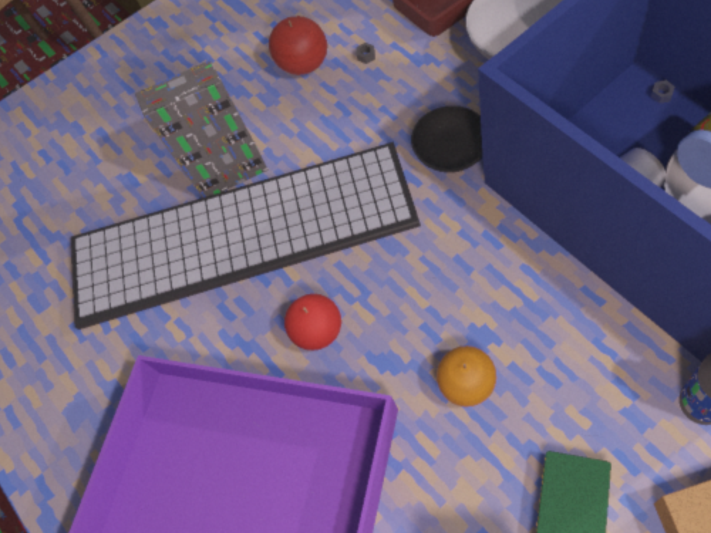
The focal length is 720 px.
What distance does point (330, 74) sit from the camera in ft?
3.389

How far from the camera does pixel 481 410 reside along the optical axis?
0.787 m

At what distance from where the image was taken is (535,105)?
2.237 ft

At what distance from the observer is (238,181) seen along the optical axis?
971 mm

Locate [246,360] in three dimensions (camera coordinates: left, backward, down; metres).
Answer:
(0.125, -0.866, 0.108)

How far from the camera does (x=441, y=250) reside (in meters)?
0.879

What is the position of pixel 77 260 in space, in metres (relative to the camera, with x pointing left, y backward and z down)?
(0.345, -0.950, -0.009)

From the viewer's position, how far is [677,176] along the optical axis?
820 millimetres

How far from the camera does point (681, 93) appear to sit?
908mm

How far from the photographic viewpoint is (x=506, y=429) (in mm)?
772

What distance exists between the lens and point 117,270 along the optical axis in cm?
93.2
